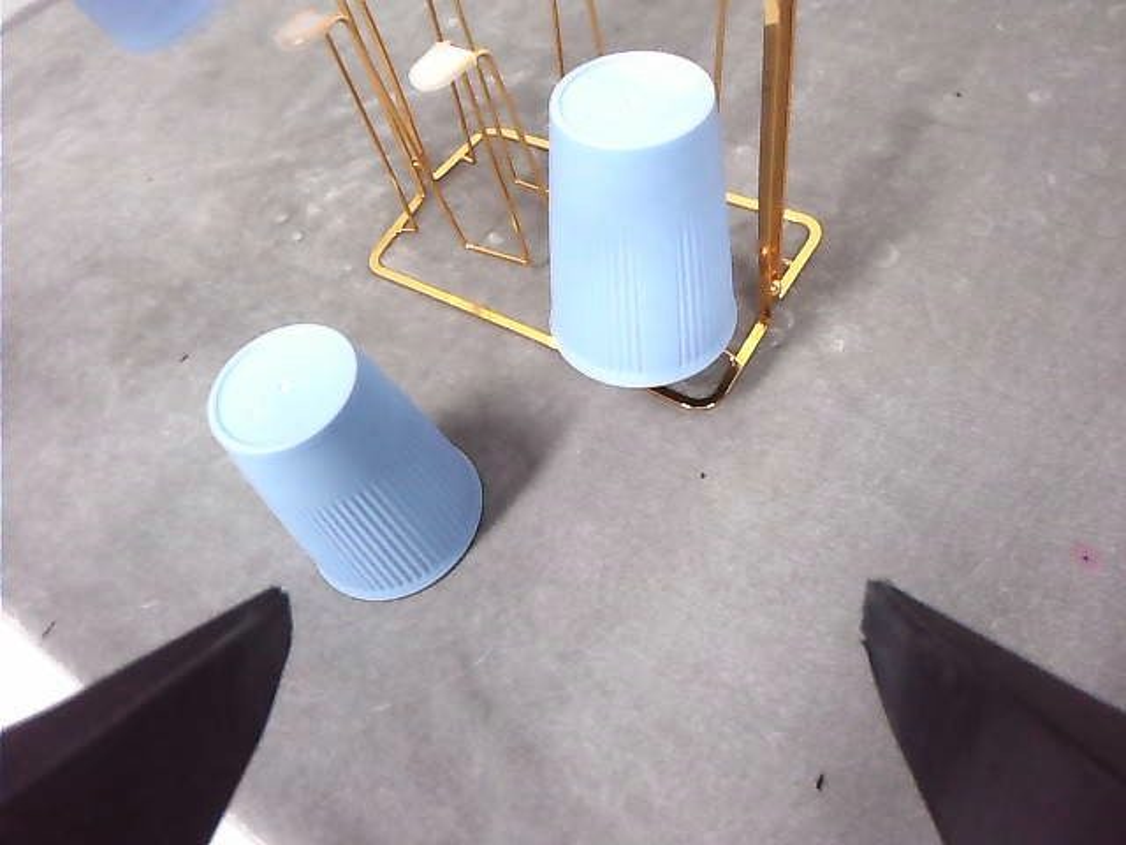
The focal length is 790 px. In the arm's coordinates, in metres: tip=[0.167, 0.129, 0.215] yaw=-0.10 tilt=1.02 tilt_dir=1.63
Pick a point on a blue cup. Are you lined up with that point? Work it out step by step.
Blue cup: pixel (349, 465)
Where the gripper would land if it went straight down: (713, 827)
Error right in the picture ≈ -0.107 m
Error up in the picture ≈ 0.103 m
Picture right, in the arm's axes = (cos(yaw), sin(yaw)) = (cos(-0.10), sin(-0.10)) = (0.995, -0.100)
Picture up, in the arm's axes = (-sin(yaw), cos(yaw)) = (0.100, 0.995)
Move = error right · picture right + error up · picture up = -0.107 · (0.995, -0.100) + 0.103 · (0.100, 0.995) = (-0.096, 0.113) m
Goal = tip + move = (0.167, 0.129) + (-0.096, 0.113) = (0.071, 0.242) m
Length of the move = √((-0.096)² + 0.113²) = 0.148 m
Lined up (within 0.02 m)? 0.148 ≥ 0.02, so no
